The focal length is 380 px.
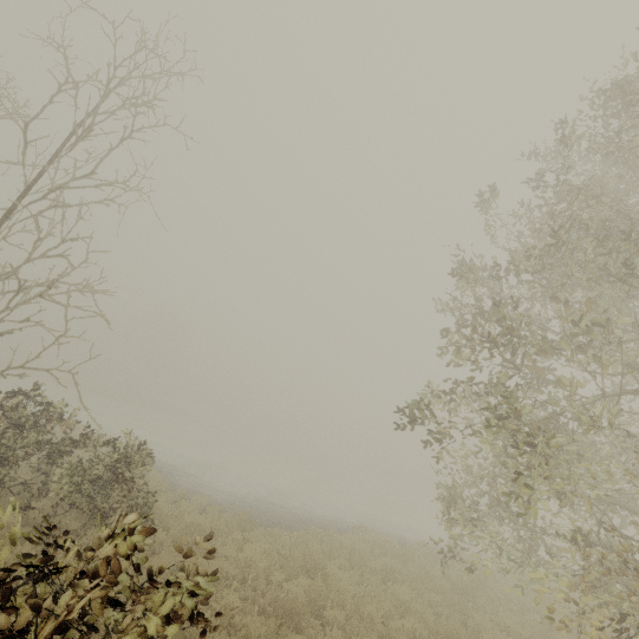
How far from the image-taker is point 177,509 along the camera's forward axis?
11.2m

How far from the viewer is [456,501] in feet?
32.7

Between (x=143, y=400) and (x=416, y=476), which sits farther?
(x=416, y=476)

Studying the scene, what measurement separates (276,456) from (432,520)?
61.9 feet

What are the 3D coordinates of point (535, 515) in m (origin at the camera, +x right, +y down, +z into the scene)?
(3.10, 2.83, 5.35)

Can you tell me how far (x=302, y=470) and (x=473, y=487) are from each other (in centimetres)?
2857

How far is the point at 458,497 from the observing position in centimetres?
1016

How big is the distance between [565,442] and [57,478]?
9749mm

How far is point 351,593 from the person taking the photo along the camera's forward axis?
8648 mm

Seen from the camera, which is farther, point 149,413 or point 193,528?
point 149,413

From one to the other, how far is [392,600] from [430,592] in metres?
2.60

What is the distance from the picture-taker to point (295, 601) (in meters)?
6.89

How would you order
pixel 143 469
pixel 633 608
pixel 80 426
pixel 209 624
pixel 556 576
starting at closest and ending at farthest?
pixel 209 624 < pixel 633 608 < pixel 556 576 < pixel 143 469 < pixel 80 426

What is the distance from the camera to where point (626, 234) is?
21.1 feet

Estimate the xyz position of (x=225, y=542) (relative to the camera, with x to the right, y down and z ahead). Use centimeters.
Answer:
(-240, 569, 933)

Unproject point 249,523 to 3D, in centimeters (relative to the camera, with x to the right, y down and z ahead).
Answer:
(-211, 621, 1115)

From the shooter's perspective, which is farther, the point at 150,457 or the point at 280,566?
the point at 280,566

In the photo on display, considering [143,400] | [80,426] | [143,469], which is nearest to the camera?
[143,469]

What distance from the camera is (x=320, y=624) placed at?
7.60 meters

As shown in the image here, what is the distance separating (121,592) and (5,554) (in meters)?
0.87

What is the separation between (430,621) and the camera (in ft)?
27.5
